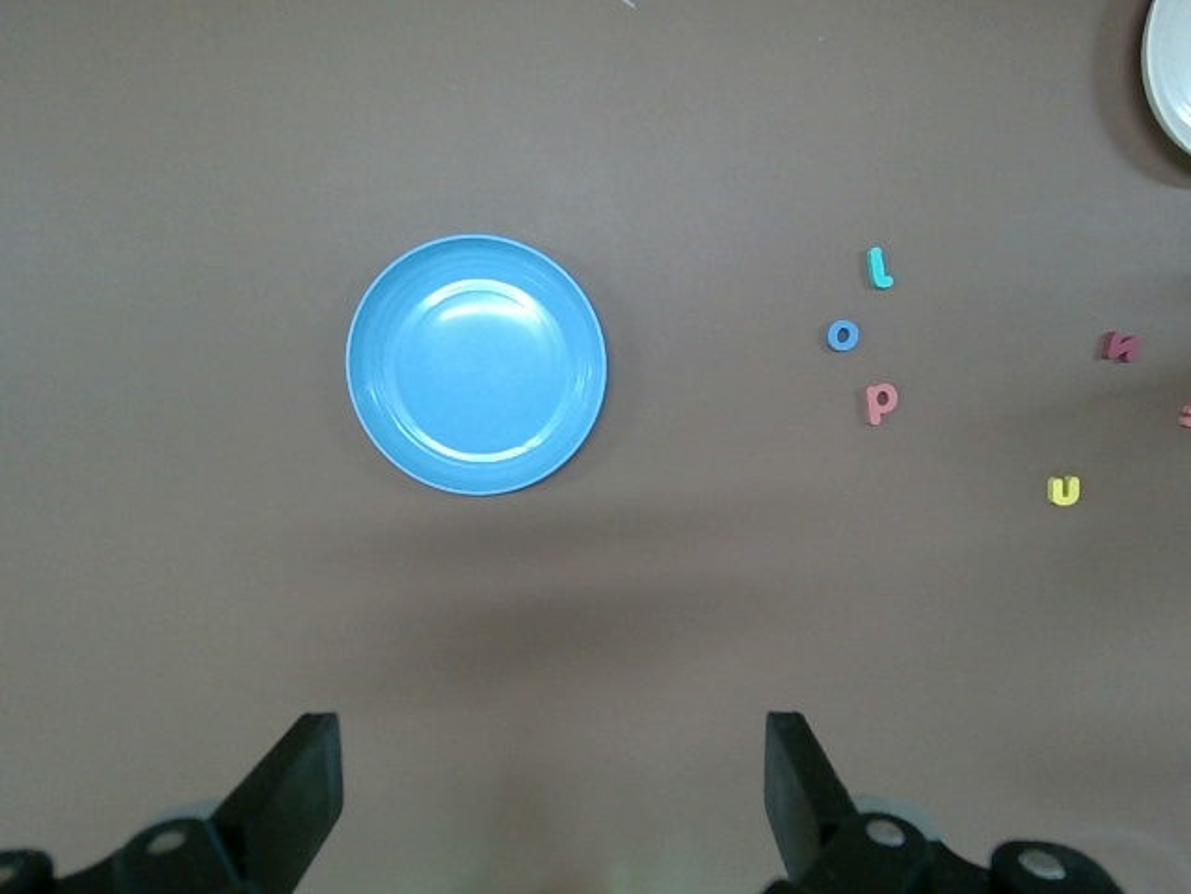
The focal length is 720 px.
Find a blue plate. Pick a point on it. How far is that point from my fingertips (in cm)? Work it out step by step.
Where the fingertips would meet: pixel (556, 727), depth ≈ 16.4 cm
Blue plate: pixel (477, 362), depth ≈ 56.5 cm
Ahead = object depth − fingertip depth = 56.5 − 16.4 = 40.1 cm
Right of the fingertips ≈ -8.7 cm
Down from the fingertips ≈ -13.5 cm
Straight-line distance = √(ahead² + right² + down²) = √(40.1² + (-8.7)² + (-13.5)²) = 43.2 cm
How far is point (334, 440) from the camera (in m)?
0.57
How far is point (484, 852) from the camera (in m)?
0.63
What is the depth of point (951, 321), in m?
0.58
